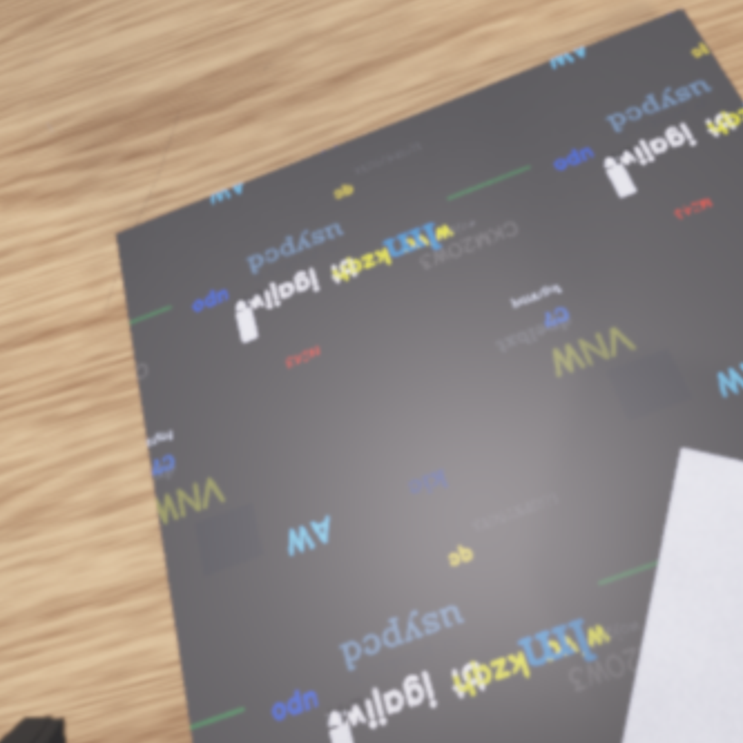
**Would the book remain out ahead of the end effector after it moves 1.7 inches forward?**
yes

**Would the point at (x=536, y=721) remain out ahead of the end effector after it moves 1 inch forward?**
yes

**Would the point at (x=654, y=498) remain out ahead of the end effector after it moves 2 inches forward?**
yes

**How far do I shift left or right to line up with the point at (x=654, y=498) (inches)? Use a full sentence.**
Laterally, the point at (x=654, y=498) lies away from the gripper tips by 1.6 inches to the right.

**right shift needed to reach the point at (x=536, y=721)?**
yes

